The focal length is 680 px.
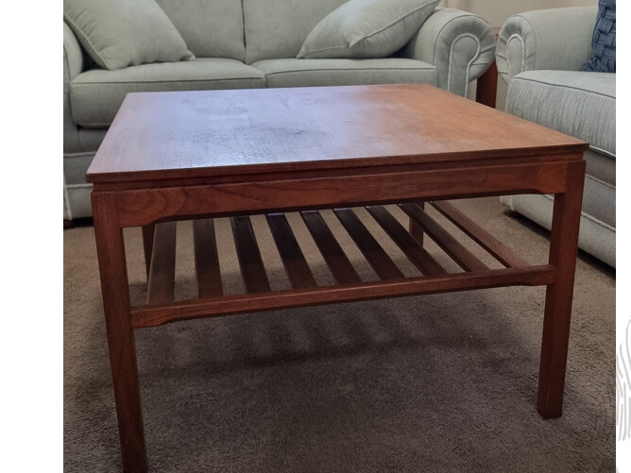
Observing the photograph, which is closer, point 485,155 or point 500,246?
point 485,155

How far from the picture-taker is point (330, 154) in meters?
1.06

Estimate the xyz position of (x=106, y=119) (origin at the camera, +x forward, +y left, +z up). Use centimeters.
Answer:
(220, 67, 38)

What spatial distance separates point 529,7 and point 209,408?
329cm

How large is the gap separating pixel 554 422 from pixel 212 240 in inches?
29.4

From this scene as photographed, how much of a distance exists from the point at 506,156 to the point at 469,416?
18.7 inches

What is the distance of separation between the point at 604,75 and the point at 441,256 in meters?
0.74

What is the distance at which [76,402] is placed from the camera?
130cm

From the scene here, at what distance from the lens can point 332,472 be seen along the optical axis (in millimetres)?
1092

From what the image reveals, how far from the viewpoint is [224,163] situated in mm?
1002

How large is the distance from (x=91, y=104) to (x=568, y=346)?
63.5 inches

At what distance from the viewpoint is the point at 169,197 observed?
39.1 inches

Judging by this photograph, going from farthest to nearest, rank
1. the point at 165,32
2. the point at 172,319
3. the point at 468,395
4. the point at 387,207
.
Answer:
the point at 165,32
the point at 387,207
the point at 468,395
the point at 172,319

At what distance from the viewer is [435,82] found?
246cm

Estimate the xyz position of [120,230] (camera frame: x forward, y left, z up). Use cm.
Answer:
(99, 28, 1)

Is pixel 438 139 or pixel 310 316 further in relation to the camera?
pixel 310 316

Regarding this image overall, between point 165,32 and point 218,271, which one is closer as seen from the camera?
point 218,271

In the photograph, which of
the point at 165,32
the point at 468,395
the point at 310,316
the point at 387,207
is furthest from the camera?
the point at 165,32

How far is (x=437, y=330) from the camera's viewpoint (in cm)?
153

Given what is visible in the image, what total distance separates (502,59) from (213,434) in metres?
1.68

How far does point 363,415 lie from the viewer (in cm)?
123

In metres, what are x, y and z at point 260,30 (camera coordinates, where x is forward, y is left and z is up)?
(2.85, 0.23, 0.87)

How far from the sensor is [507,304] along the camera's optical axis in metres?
1.65
